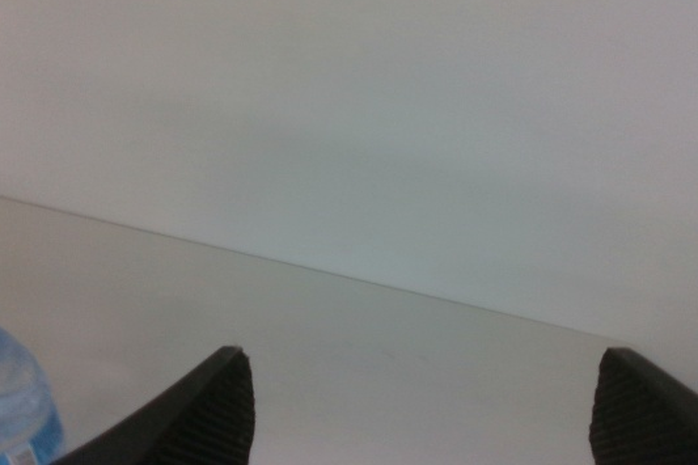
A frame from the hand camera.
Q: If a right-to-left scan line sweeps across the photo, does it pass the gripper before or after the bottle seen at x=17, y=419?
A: Before
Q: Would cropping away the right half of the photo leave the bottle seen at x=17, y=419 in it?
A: Yes
